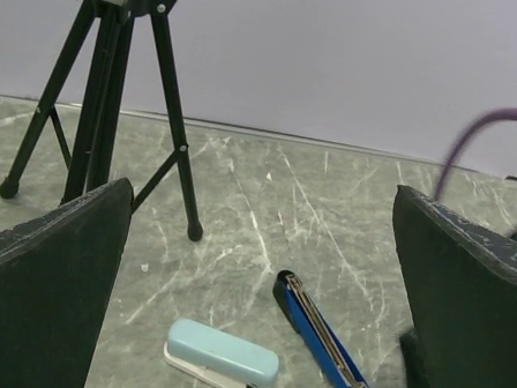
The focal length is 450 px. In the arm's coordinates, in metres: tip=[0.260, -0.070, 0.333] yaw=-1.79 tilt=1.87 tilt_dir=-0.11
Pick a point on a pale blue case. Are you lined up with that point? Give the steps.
Pale blue case: pixel (223, 358)
Where the gripper would land if lowered straight down: below the image
Error right in the image ~ 0.049 m
Error up in the image ~ 0.113 m
Image right, in the arm's axes = (cos(yaw), sin(yaw)) = (cos(-1.79), sin(-1.79)) = (-0.217, -0.976)
Image up, in the arm's axes = (-sin(yaw), cos(yaw)) = (0.976, -0.217)
Move = error right * image right + error up * image up = 0.049 * (-0.217, -0.976) + 0.113 * (0.976, -0.217) = (0.100, -0.072) m
Target = tip + move = (0.260, -0.070) + (0.100, -0.072) = (0.360, -0.142) m
Distance to move = sqrt(0.100**2 + (-0.072)**2) = 0.123 m
Lined up (within 0.02 m)? 0.123 >= 0.02, so no
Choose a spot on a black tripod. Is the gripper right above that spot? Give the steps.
Black tripod: pixel (119, 44)
Where the gripper would land if lowered straight down: below the image
Error right in the image ~ -0.099 m
Error up in the image ~ 0.190 m
Image right, in the arm's axes = (cos(yaw), sin(yaw)) = (cos(-1.79), sin(-1.79)) = (-0.217, -0.976)
Image up, in the arm's axes = (-sin(yaw), cos(yaw)) = (0.976, -0.217)
Move = error right * image right + error up * image up = -0.099 * (-0.217, -0.976) + 0.190 * (0.976, -0.217) = (0.207, 0.055) m
Target = tip + move = (0.260, -0.070) + (0.207, 0.055) = (0.467, -0.015) m
Distance to move = sqrt(0.207**2 + 0.055**2) = 0.214 m
Lined up (within 0.02 m)? 0.214 >= 0.02, so no
